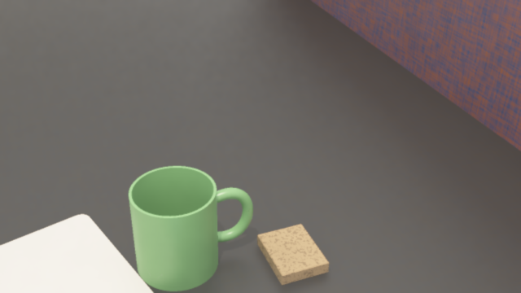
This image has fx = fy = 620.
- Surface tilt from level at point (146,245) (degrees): 90
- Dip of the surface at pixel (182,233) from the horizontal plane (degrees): 90
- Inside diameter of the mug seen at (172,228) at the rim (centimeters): 7
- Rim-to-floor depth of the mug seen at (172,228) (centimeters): 8
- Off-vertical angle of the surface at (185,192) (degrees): 0
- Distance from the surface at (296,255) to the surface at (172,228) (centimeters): 13
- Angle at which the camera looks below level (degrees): 32
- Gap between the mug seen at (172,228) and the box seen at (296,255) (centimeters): 2
